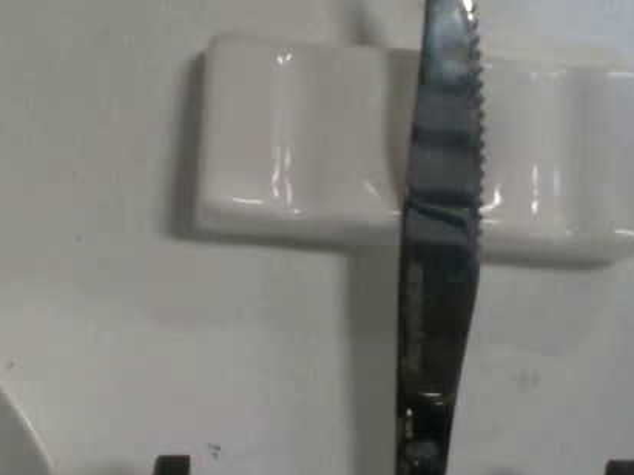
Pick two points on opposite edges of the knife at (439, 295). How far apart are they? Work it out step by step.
True span ≈ 1.7 cm
Edges: (399, 294), (476, 297)
Span in the image = √((476 − 399)² + (297 − 294)²) = 77 px
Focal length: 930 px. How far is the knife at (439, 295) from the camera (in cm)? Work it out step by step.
Distance = focal length × true span ÷ span in the image = 930 × 1.7 ÷ 77 = 20.5 cm
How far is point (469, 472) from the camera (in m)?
0.213
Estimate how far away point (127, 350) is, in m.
0.209
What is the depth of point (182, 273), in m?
0.211
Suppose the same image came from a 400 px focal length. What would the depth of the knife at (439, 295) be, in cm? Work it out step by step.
Distance = focal length × true span ÷ span in the image = 400 × 1.7 ÷ 77 = 8.8 cm
